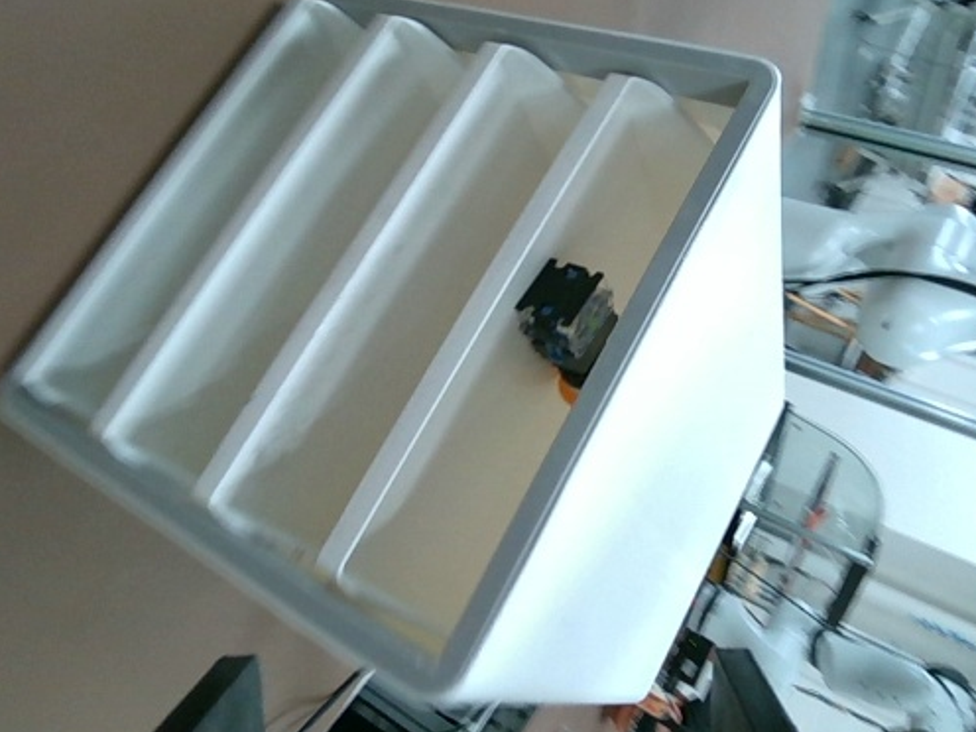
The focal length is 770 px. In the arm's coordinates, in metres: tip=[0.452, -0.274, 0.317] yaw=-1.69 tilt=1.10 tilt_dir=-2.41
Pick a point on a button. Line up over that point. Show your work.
Button: pixel (567, 321)
Spot straight below the gripper: left of the image
Gap right in the image ≈ 0.164 m
Gap up in the image ≈ -0.045 m
Image right, in the arm's axes = (cos(yaw), sin(yaw)) = (cos(-1.69), sin(-1.69)) = (-0.119, -0.993)
Image up, in the arm's axes = (-sin(yaw), cos(yaw)) = (0.993, -0.119)
Move = gap right · image right + gap up · image up = 0.164 · (-0.119, -0.993) + (-0.045) · (0.993, -0.119) = (-0.064, -0.157) m
New position = tip + move = (0.452, -0.274) + (-0.064, -0.157) = (0.388, -0.431) m
Length of the move = √((-0.064)² + (-0.157)²) = 0.170 m
Lined up before moving (within 0.02 m)? 0.170 ≥ 0.02, so no
